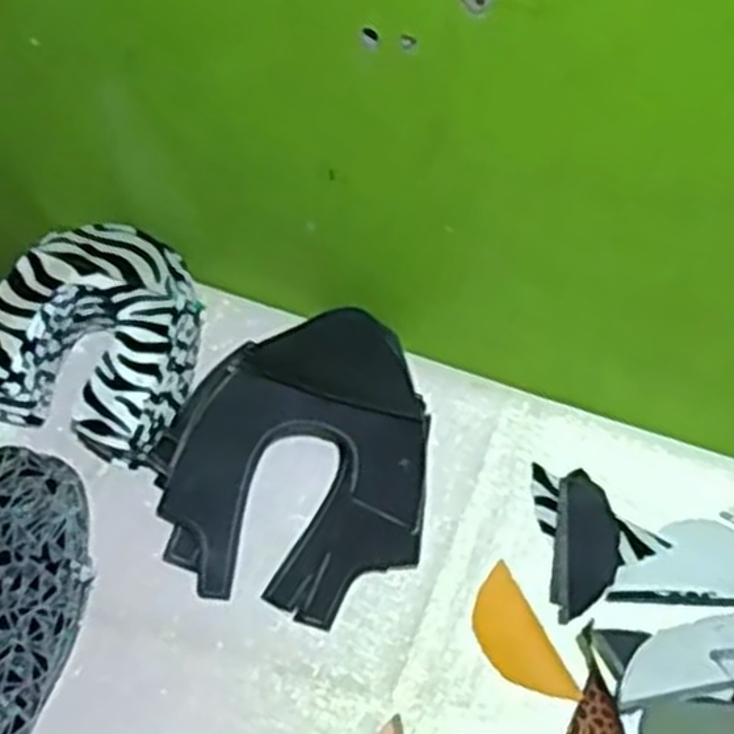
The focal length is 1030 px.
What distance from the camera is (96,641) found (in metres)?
0.689

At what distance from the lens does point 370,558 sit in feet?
2.349

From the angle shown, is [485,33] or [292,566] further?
[292,566]

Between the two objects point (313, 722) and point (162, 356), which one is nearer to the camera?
point (313, 722)

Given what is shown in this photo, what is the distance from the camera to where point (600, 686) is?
0.664m

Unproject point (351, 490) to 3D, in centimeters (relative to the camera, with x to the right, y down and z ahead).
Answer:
(-1.1, 9.0, 74.5)

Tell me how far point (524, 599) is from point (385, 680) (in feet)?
0.368

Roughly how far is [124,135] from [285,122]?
16.6 cm

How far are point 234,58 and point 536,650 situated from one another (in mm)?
437

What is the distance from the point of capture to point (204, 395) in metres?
0.773

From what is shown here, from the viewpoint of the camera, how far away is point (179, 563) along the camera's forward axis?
72.4cm

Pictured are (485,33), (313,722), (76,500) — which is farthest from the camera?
(76,500)

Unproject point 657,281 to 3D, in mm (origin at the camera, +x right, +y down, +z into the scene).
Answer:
(186, -55, 654)

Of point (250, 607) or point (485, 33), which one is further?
point (250, 607)

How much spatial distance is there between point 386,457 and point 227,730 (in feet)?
0.713

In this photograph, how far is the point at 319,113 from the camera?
65.9 centimetres

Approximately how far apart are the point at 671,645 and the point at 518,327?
24.7cm

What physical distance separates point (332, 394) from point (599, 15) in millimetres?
352

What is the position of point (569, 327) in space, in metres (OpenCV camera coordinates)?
(0.144, -0.028, 0.730)

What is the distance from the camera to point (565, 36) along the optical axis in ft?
1.785

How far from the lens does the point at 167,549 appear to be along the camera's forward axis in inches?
28.66

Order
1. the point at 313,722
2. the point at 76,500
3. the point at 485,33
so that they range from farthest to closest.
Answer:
1. the point at 76,500
2. the point at 313,722
3. the point at 485,33

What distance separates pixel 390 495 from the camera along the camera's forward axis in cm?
73.9
